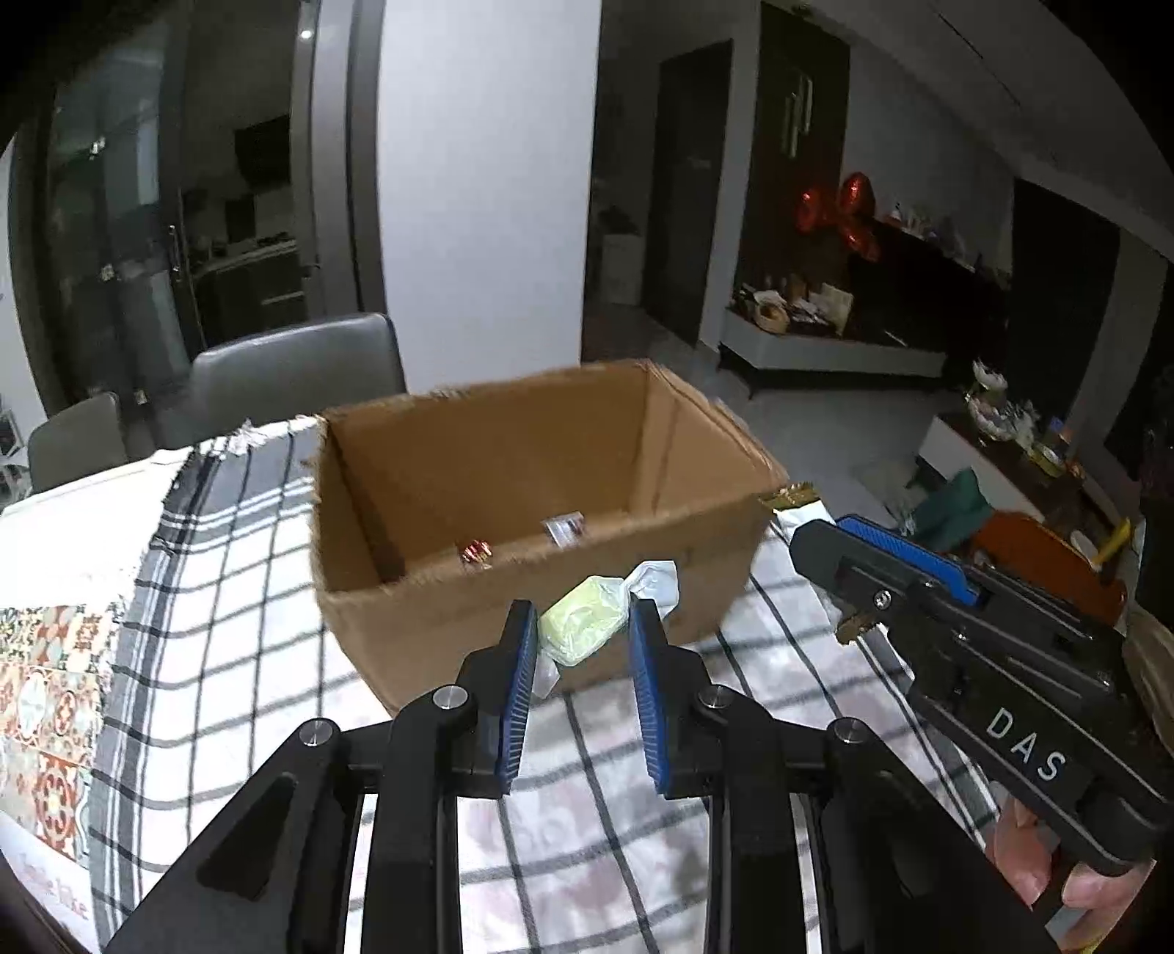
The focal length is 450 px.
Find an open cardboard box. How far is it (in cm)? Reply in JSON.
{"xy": [412, 624], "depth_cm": 16.9}
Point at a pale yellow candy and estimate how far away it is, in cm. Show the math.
Pixel: (587, 618)
Endpoints: (586, 579), (616, 633)
Apparent span = √((616 − 586)² + (633 − 579)²) = 62 px
Physical span ≈ 1.8 cm
Distance from the camera = focal length × physical span ÷ apparent span = 450 × 1.8 ÷ 62 = 13.1 cm
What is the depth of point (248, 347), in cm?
51.2
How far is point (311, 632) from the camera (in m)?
0.293
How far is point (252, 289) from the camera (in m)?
2.285
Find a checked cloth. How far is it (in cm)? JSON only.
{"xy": [219, 660], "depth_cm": 25.6}
